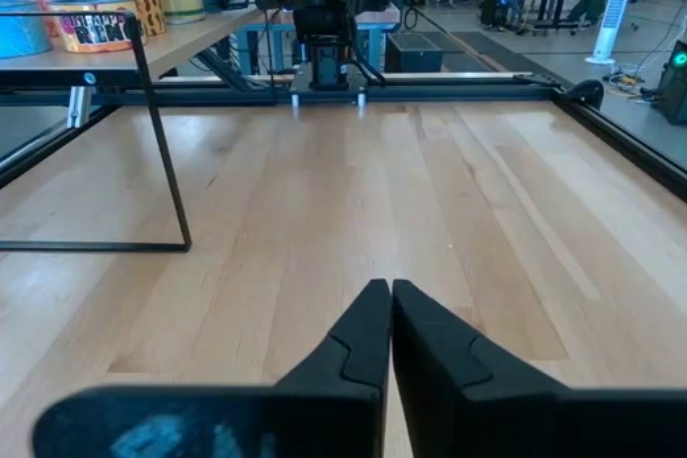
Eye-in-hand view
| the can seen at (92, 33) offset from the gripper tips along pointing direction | 0.25 metres |
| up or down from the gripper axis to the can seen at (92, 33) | Up |
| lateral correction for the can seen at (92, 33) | Left |
